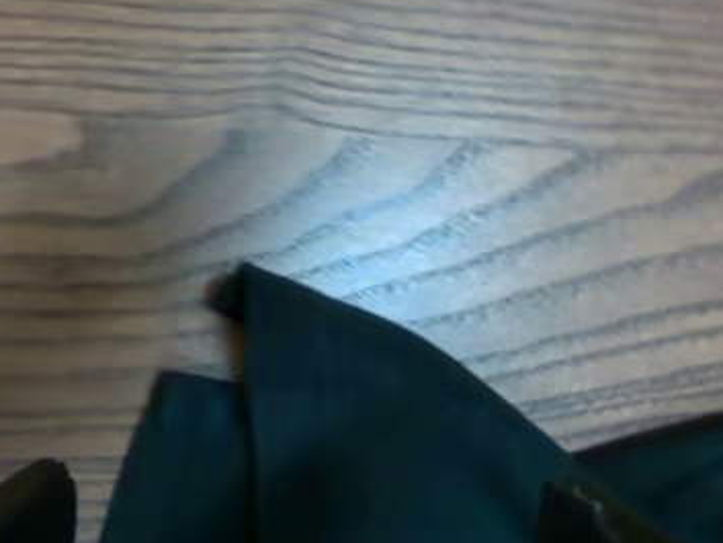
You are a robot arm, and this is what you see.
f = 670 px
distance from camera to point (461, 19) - 0.18 m.
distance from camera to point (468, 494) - 0.17 m.
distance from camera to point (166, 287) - 0.16 m.
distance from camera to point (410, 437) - 0.17 m.
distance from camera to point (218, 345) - 0.16 m.
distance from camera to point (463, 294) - 0.18 m.
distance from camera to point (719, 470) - 0.19 m.
